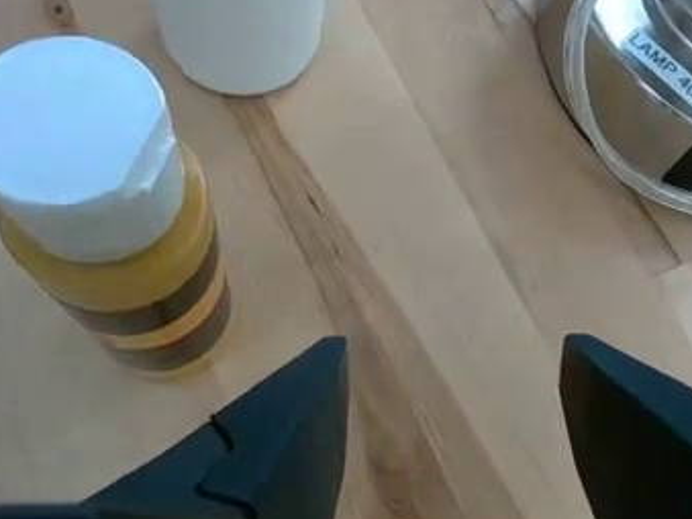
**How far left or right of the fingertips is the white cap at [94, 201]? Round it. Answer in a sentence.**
For the fingers to line up with the white cap at [94, 201], the hand should shift 5 centimeters left.

